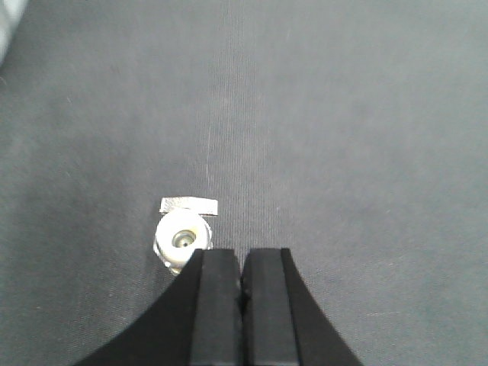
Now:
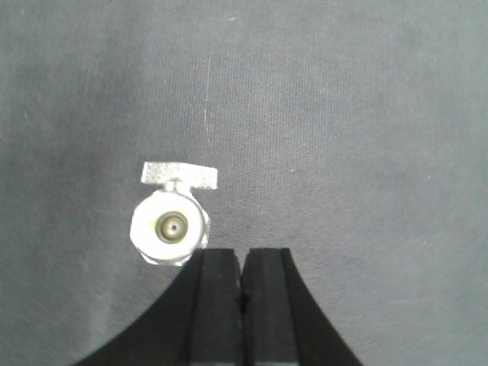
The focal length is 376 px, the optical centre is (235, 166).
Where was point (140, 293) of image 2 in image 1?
hidden
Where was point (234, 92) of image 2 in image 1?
[229, 152]
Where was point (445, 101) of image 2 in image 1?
[393, 154]
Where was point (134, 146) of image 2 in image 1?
[151, 195]
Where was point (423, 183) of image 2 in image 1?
[383, 216]
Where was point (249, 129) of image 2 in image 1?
[242, 178]
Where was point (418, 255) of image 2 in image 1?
[386, 274]
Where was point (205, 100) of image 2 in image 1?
[206, 158]
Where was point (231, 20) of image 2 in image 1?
[225, 102]
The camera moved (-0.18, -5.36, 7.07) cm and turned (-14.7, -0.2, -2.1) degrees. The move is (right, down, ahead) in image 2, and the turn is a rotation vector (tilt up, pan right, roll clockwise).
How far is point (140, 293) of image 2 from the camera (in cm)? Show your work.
Match in image 1: hidden, so can't triangulate
Depth by eye ≈ 26.6 cm
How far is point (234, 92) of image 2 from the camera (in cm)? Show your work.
Match in image 1: (229, 152)
Lens distortion: small
Without the rotation = (229, 152) rotated by (14.7, 0.2, 2.1) degrees = (232, 52)
Parallax in y = 52 − 92 = -40 px
Pixels from centre = 52 − 166 = -114 px
Depth = (focal length × move down − pixels from centre × move ahead) ÷ parallax = (376 × (-5.36) − (-114) × 7.07) ÷ (-40) = (-2015.36 − (-805.98)) ÷ (-40) = -1209.38 ÷ (-40) = 30.2 cm
